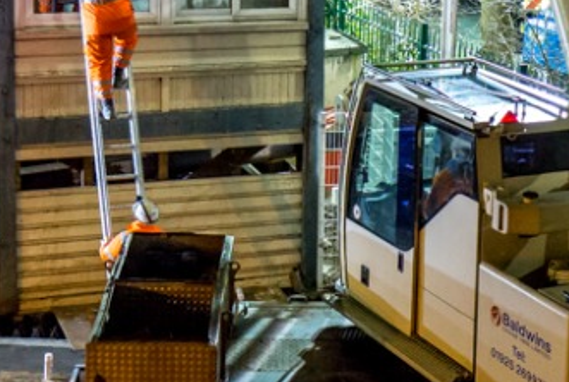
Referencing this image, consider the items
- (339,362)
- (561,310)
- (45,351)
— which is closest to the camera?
(561,310)

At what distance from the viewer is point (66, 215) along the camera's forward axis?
13920 mm

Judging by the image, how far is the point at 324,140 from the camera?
14652mm

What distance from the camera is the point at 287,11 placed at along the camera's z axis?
1427 cm

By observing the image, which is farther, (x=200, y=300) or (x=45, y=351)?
(x=45, y=351)

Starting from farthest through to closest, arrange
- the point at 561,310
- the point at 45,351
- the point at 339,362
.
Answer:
the point at 45,351 > the point at 339,362 > the point at 561,310

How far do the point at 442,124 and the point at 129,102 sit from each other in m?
5.98

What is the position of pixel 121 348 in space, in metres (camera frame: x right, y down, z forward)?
(-0.88, 0.85, 7.19)

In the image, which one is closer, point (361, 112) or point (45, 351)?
point (361, 112)

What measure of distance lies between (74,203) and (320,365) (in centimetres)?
644

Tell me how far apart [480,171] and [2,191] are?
25.1 feet

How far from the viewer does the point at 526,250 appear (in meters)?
7.26

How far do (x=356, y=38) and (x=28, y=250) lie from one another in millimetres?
6544

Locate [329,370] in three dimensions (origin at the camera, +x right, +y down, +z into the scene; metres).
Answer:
(0.27, 1.08, 7.96)

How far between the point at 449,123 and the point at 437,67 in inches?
79.6

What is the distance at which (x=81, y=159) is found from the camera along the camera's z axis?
47.4ft

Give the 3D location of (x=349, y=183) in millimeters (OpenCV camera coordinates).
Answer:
(421, -50, 8423)

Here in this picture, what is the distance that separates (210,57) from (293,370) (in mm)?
6675

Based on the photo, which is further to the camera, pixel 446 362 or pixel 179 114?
pixel 179 114

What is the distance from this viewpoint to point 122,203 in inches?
555

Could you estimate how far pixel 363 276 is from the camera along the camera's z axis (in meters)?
8.34

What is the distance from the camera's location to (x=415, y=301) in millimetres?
7762

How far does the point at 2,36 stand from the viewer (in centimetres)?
1323
